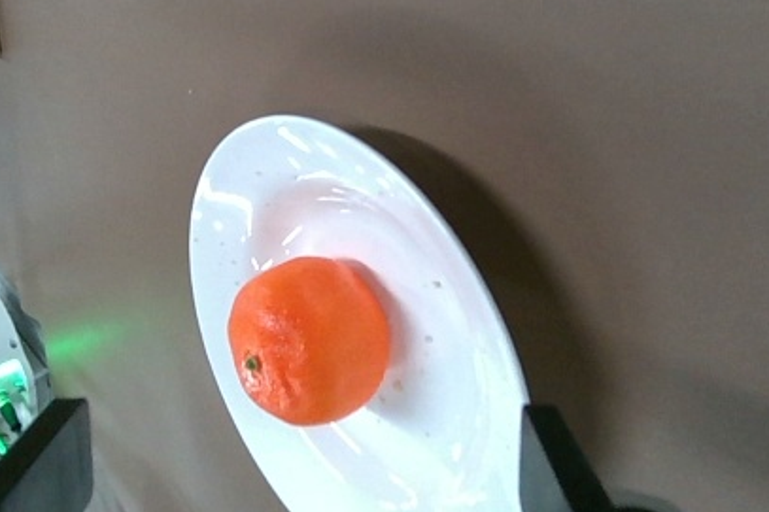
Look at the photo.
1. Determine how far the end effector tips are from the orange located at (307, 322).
The orange located at (307, 322) sits 13.9 cm from the gripper's fingertips.
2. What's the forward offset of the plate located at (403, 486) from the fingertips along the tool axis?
Along the gripper's pointing direction, the plate located at (403, 486) lies ahead of the fingertips by 16.5 cm.
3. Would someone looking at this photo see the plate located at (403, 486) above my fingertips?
No.
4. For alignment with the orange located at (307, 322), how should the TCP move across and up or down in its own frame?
To center the orange located at (307, 322) on the tool axis, the gripper moves 1.0 cm left and 2.6 cm down.
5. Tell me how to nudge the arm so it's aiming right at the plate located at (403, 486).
The planar move that aligns the end effector with the plate located at (403, 486) is 3.3 cm right and 11.6 cm down.
